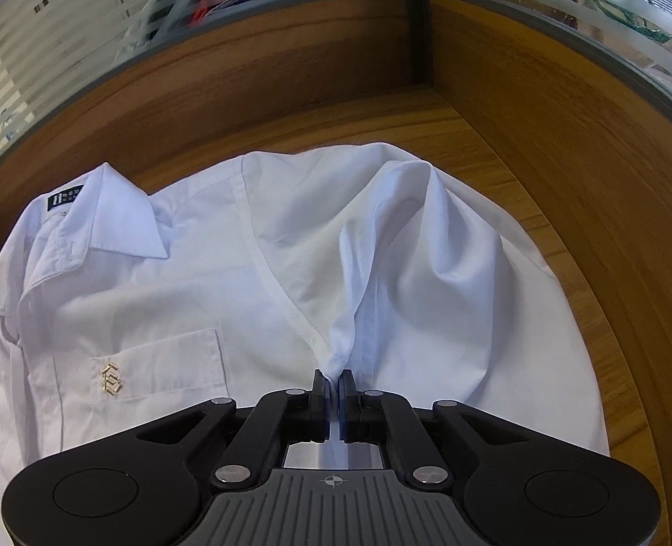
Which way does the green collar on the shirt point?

The collar is white, not green.

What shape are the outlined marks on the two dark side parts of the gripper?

The outlined marks are rounded ovals.

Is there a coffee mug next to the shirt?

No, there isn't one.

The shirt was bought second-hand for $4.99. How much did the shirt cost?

The shirt cost $4.99.

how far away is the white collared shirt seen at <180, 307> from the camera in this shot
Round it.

Estimated at 18 centimeters.

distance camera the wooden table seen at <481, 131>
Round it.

Close to 29 centimeters.

